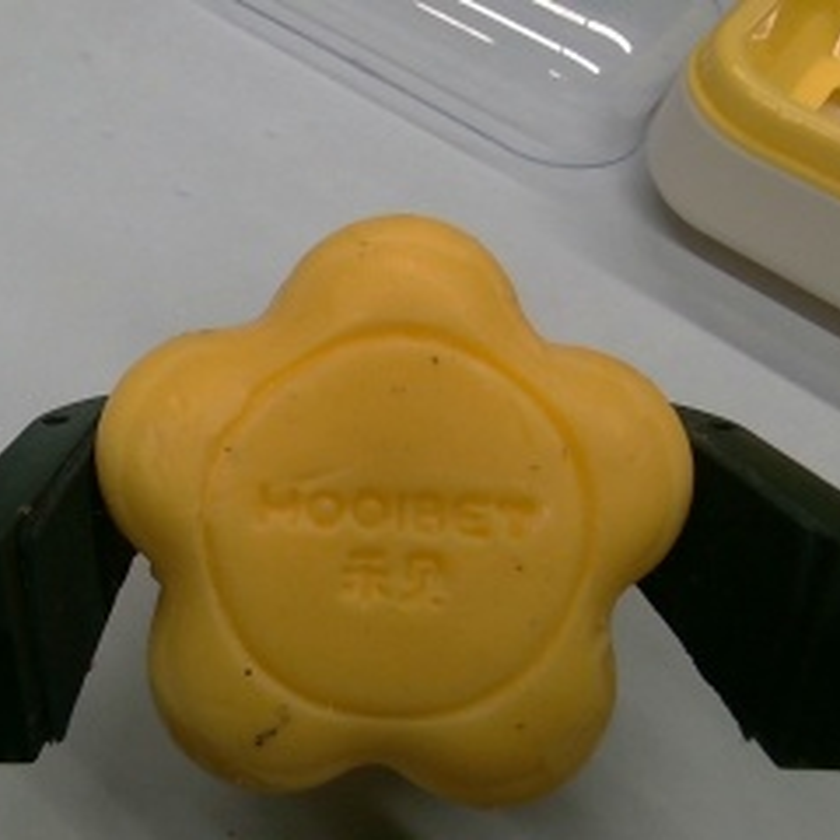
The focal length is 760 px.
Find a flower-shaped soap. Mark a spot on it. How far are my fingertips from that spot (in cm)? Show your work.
Where the fingertips would meet: at (370, 464), depth ≈ 11.2 cm
Flower-shaped soap: at (397, 474), depth ≈ 6.6 cm
Forward = object depth - fingertip depth = 6.6 - 11.2 = -4.6 cm
Right of the fingertips ≈ -0.1 cm
Down from the fingertips ≈ -0.2 cm
Distance = √(forward² + right² + down²) = √((-4.6)² + (-0.1)² + (-0.2)²) = 4.6 cm
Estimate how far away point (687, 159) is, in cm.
14.8
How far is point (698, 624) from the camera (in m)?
0.083
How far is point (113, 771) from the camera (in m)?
0.110
